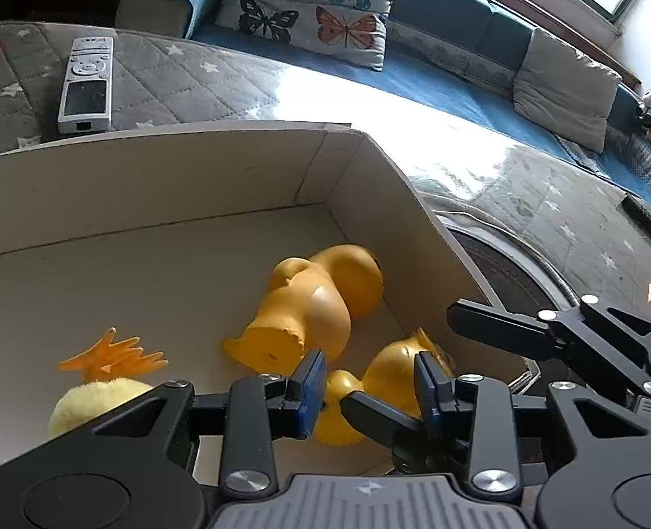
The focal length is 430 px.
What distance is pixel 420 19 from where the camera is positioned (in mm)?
1620

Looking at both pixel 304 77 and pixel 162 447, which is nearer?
pixel 162 447

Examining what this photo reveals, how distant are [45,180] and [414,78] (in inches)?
62.21

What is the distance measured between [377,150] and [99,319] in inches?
7.62

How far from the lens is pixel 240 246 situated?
26.4 cm

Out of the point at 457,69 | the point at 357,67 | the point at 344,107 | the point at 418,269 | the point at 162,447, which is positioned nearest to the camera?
the point at 162,447

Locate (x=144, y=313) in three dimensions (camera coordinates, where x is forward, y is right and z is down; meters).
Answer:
(0.214, -0.098, 0.026)

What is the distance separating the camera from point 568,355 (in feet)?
0.499

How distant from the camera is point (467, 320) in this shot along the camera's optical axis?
18.5cm

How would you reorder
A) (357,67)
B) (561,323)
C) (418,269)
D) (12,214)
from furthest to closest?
(357,67) > (418,269) > (12,214) > (561,323)

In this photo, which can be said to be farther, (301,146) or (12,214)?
(301,146)

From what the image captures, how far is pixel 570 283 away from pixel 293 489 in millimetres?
413

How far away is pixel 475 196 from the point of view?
0.419 metres

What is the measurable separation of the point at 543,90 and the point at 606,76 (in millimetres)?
410

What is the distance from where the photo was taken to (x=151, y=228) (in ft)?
0.817

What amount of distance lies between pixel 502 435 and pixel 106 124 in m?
0.338

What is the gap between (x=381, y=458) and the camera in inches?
7.95

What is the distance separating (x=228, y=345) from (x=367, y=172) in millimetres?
140

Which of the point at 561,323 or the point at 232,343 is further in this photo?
the point at 232,343

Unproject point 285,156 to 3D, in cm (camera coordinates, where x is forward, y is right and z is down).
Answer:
(25.9, -2.6, -6.7)

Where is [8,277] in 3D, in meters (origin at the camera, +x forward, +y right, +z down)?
(0.192, -0.181, 0.008)

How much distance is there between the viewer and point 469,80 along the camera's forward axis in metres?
1.784

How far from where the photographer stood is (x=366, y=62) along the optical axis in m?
1.403
